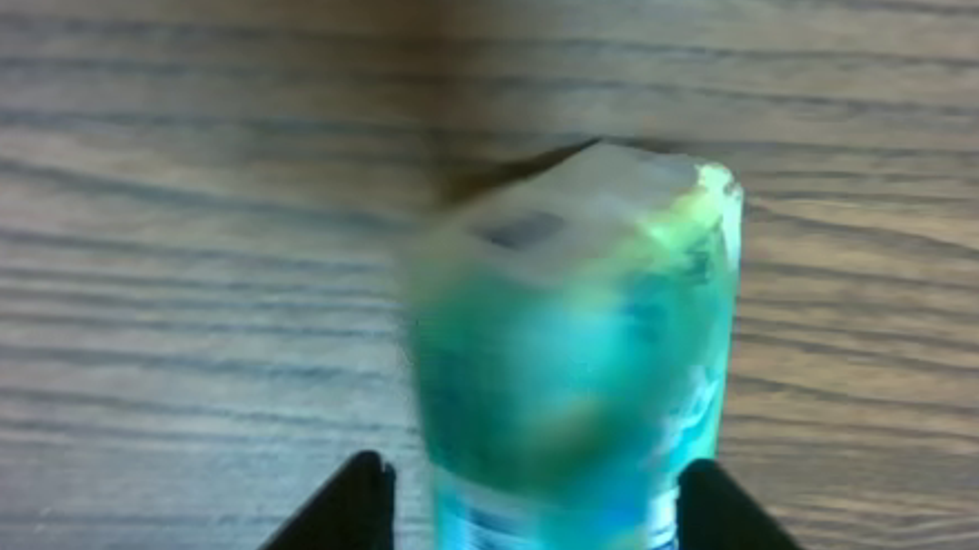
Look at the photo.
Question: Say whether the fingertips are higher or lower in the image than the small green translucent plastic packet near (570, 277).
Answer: lower

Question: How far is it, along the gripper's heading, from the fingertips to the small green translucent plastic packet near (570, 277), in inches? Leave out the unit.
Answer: 0.8

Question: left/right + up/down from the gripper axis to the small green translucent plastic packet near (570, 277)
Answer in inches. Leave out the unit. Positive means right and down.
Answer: 0.1, -0.9

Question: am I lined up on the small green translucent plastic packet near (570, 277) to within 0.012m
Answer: no

